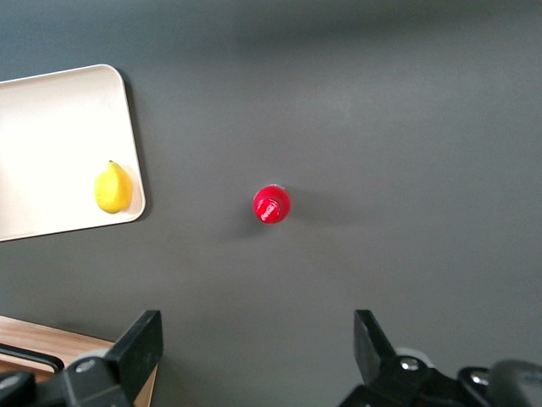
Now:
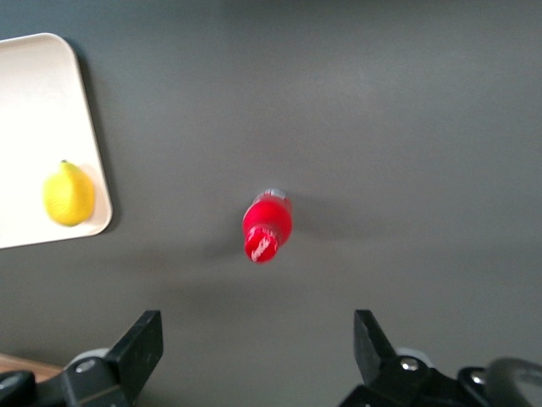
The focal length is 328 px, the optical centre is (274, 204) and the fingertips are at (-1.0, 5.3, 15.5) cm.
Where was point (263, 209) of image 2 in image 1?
[266, 197]
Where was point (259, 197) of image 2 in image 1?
[264, 188]
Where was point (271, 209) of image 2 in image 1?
[273, 197]
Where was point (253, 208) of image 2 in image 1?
[258, 196]
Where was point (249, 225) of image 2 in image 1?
[254, 209]
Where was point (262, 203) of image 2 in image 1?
[266, 192]
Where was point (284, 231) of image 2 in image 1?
[283, 214]
